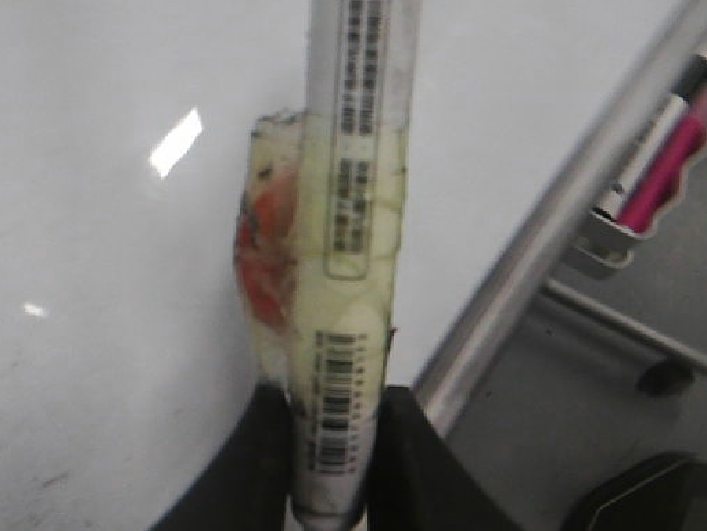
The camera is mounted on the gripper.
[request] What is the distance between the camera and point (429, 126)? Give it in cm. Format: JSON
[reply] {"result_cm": 19.2}
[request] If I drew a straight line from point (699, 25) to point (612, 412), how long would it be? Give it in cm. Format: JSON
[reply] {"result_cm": 81.4}
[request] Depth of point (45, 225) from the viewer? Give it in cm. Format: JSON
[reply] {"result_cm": 14.1}
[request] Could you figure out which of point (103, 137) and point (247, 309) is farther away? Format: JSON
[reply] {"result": "point (103, 137)"}
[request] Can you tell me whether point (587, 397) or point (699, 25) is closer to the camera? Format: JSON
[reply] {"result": "point (699, 25)"}
